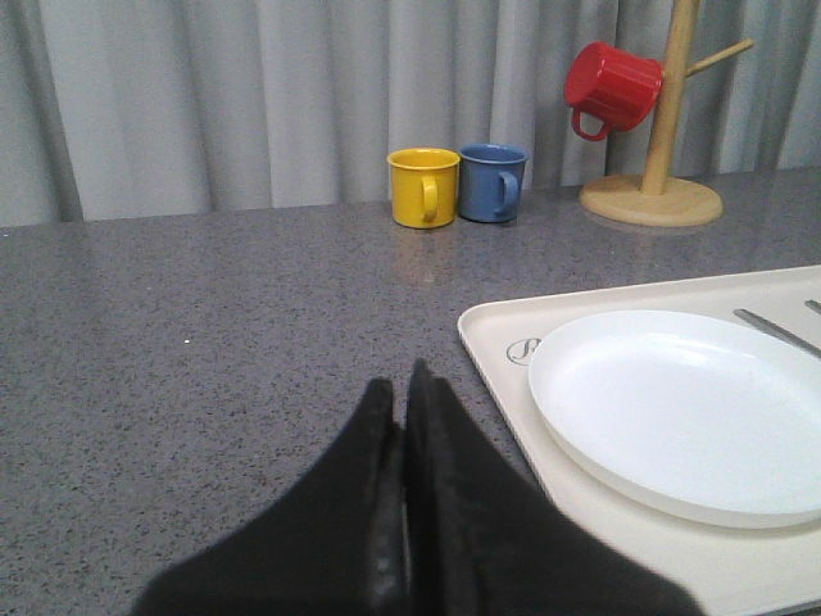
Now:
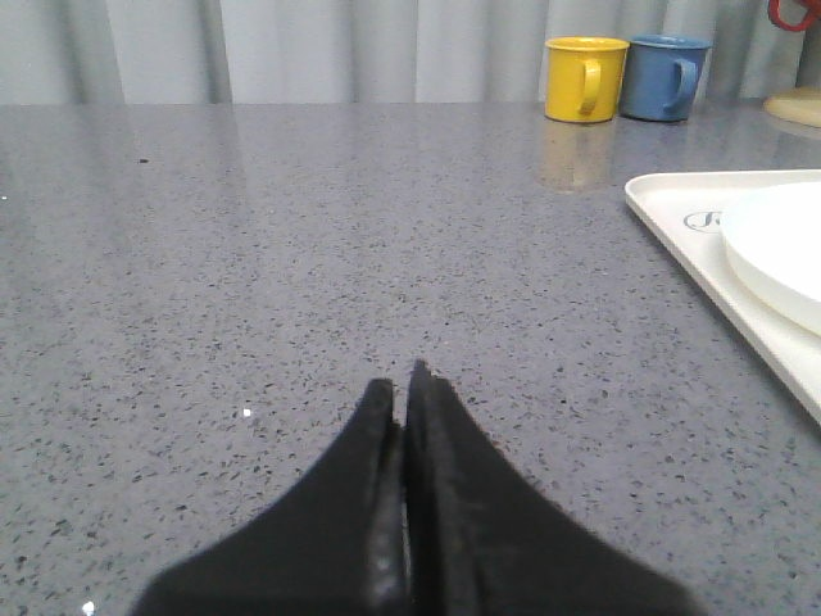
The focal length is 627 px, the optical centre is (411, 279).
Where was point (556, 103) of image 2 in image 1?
[402, 211]
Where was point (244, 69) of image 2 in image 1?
[93, 188]
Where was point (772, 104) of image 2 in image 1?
[585, 198]
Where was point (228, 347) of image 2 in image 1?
[94, 572]
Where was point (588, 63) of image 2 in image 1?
[425, 180]
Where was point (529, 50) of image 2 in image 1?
[375, 155]
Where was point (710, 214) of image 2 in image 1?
[528, 342]
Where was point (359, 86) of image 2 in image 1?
[215, 195]
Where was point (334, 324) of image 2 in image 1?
[196, 526]
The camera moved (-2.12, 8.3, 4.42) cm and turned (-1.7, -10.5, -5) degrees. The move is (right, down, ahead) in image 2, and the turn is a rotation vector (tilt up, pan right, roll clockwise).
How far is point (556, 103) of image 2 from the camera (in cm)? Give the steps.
Same point in image 1: (402, 211)
Lens distortion: small
With the camera's turn undone = (402, 211) rotated by (1.7, 10.5, 5) degrees = (525, 195)
Disparity in y = 195 − 103 = 92 px
Pixels from centre = 195 − 279 = -84 px
Depth = (focal length × move down − pixels from centre × move ahead) / disparity = (627 × 8.3 − (-84) × 4.42) / 92 = (5204.1 − (-371.28)) / 92 = 5575.38 / 92 = 60.6 cm
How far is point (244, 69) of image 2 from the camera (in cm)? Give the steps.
Same point in image 1: (93, 188)
Lens distortion: small
With the camera's turn undone = (93, 188) rotated by (1.7, 10.5, 5) degrees = (234, 155)
Disparity in y = 155 − 69 = 86 px
Pixels from centre = 155 − 279 = -124 px
Depth = (focal length × move down − pixels from centre × move ahead) / disparity = (627 × 8.3 − (-124) × 4.42) / 86 = (5204.1 − (-548.08)) / 86 = 5752.18 / 86 = 66.9 cm
